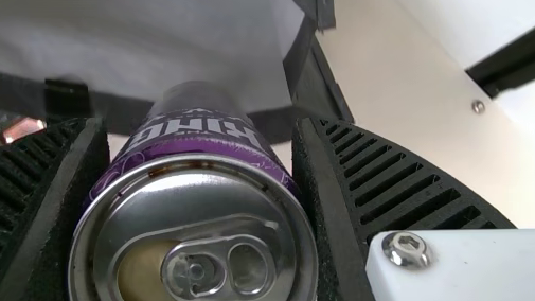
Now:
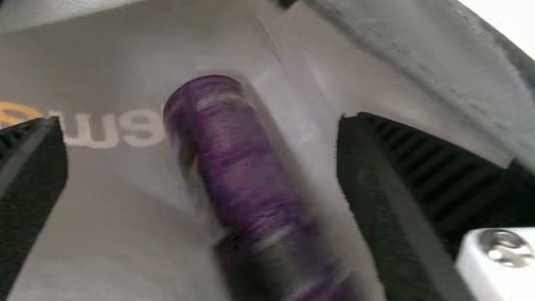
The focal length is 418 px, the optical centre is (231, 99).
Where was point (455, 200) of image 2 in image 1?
on the gripper
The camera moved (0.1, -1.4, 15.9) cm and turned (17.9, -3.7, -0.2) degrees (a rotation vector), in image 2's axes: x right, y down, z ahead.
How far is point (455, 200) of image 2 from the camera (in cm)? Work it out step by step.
In image 1: it moves with the camera, so can't triangulate
Depth ≈ 7.9 cm
